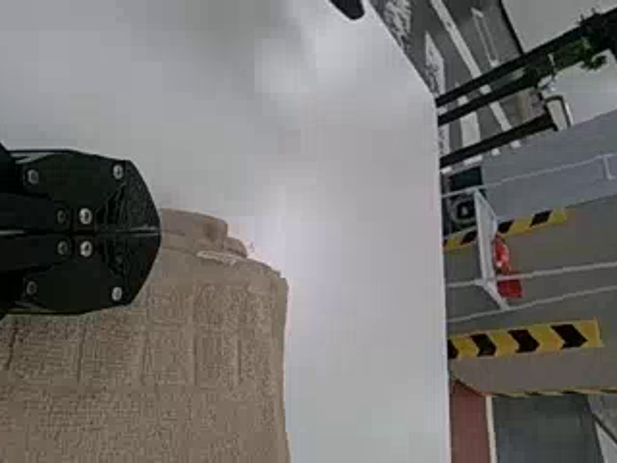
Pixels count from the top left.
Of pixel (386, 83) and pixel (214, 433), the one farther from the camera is pixel (386, 83).
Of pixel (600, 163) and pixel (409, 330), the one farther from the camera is pixel (600, 163).
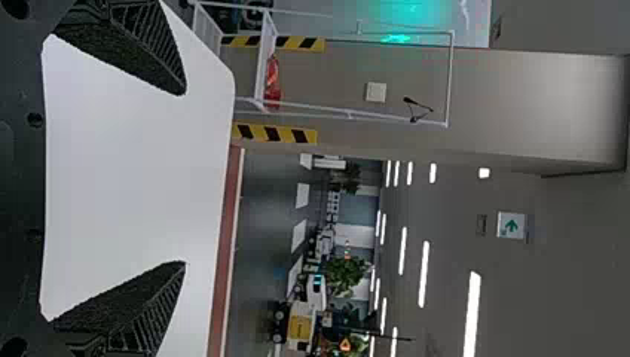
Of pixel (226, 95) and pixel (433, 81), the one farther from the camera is pixel (433, 81).
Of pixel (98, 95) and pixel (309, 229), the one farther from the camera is pixel (309, 229).
